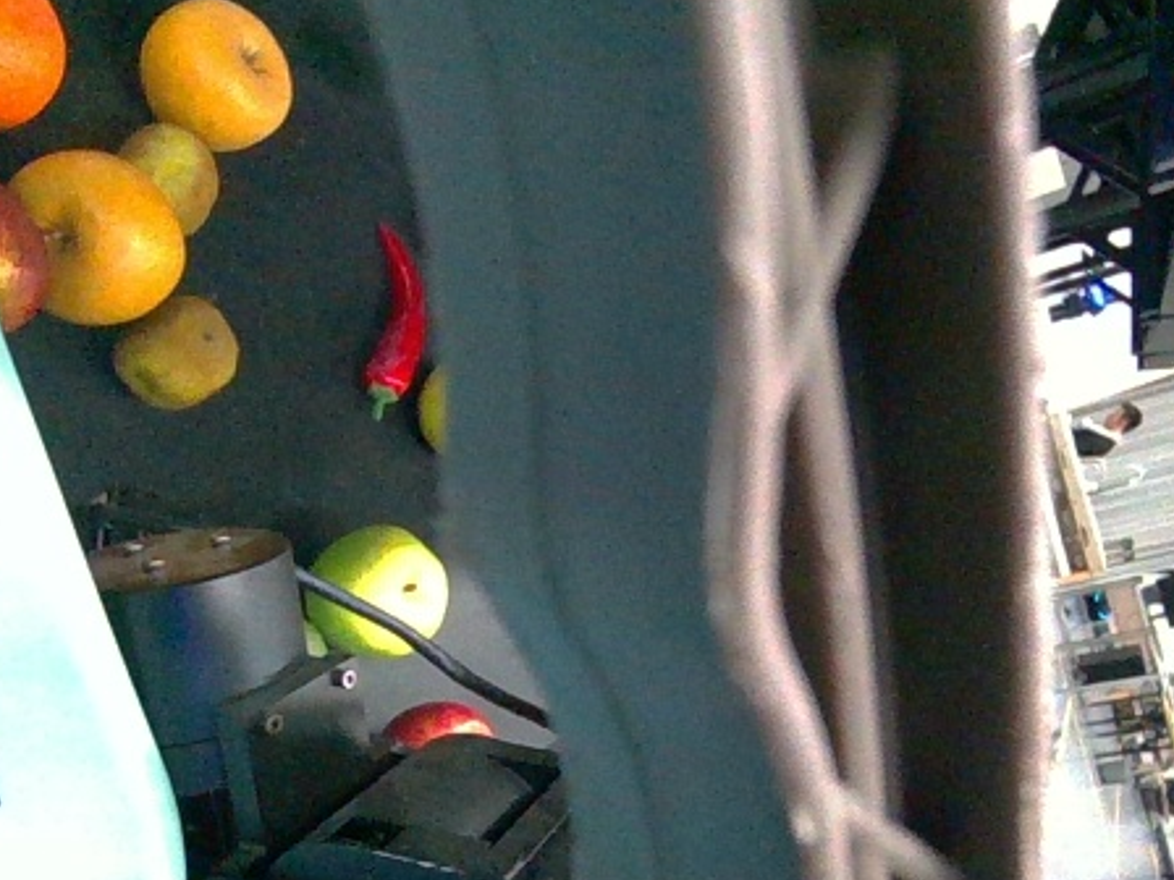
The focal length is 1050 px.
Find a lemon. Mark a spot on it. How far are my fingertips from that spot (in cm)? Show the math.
Where the fingertips would meet: at (721, 792), depth ≈ 10.2 cm
Lemon: at (174, 357), depth ≈ 52.3 cm
Ahead = object depth − fingertip depth = 52.3 − 10.2 = 42.1 cm
Right of the fingertips ≈ -23.7 cm
Down from the fingertips ≈ -12.9 cm
Distance = √(ahead² + right² + down²) = √(42.1² + (-23.7)² + (-12.9)²) = 50.0 cm
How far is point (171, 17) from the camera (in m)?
0.560
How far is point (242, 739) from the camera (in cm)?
21.8
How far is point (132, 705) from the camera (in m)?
0.202
